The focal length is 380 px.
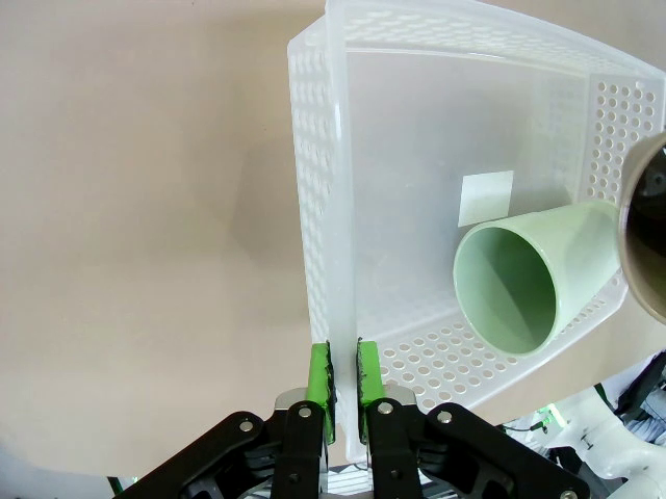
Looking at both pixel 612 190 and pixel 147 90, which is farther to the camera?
pixel 612 190

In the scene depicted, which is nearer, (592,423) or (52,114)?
(52,114)

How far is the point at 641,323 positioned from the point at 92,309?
68.1 centimetres

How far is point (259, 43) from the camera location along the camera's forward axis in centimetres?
19.0

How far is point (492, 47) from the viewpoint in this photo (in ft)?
0.595

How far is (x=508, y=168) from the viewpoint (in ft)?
0.799

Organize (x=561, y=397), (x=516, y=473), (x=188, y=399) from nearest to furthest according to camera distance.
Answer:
(x=516, y=473) < (x=188, y=399) < (x=561, y=397)

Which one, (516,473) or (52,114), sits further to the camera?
(52,114)

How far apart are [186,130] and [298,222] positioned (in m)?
0.093

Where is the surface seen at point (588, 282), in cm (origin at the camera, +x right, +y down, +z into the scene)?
(15.9, 1.7, 19.8)

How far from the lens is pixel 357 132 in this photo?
200 millimetres

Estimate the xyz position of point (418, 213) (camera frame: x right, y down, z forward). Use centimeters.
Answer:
(5.4, -2.6, 23.5)

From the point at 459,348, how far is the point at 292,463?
7.31 inches

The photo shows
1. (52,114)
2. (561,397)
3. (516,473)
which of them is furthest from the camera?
(561,397)

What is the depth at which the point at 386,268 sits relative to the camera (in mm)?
241

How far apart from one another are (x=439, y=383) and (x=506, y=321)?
0.203 feet

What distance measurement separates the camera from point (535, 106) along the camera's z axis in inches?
9.06

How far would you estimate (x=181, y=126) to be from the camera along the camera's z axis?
0.665 ft

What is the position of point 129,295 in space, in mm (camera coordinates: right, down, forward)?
(-146, 30, 243)

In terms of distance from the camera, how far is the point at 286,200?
23.8 centimetres

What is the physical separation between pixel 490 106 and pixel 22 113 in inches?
12.05

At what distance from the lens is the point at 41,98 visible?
170mm

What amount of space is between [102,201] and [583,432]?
853 mm
